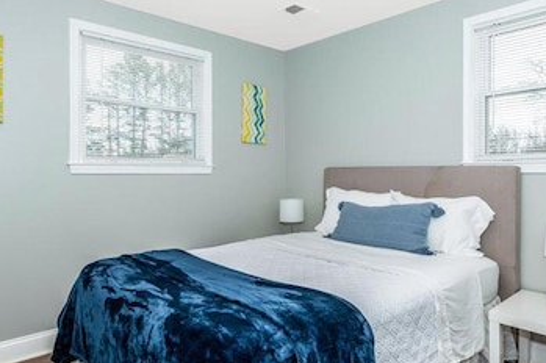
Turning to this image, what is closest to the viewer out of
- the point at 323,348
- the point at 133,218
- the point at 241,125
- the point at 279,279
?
the point at 323,348

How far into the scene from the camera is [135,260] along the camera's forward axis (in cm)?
251

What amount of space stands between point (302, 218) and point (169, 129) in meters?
1.53

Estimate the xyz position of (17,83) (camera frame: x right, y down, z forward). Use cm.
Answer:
(-174, -68, 293)

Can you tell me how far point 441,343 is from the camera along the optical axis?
84.0 inches

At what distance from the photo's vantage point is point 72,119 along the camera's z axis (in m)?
3.17

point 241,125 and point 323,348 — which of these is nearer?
point 323,348

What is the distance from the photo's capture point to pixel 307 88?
435 centimetres

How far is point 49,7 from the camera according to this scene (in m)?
3.06

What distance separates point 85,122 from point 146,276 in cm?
161

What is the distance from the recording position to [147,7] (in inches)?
135

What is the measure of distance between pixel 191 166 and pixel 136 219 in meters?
0.68

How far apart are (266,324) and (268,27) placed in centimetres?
301

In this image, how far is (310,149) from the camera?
4.34 m

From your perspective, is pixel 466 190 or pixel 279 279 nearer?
pixel 279 279

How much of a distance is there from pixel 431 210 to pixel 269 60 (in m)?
2.47

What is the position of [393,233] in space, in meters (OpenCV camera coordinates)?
(0.84, 0.36, 2.87)

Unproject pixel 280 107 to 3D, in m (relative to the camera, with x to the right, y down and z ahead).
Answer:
(0.10, -0.82, 4.58)

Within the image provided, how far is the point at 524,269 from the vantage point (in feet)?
9.14

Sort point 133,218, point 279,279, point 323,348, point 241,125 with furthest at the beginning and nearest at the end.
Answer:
point 241,125 → point 133,218 → point 279,279 → point 323,348

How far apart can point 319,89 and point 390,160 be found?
1104mm

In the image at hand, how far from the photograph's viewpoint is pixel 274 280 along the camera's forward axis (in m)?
2.18

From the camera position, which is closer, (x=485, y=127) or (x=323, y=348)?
(x=323, y=348)
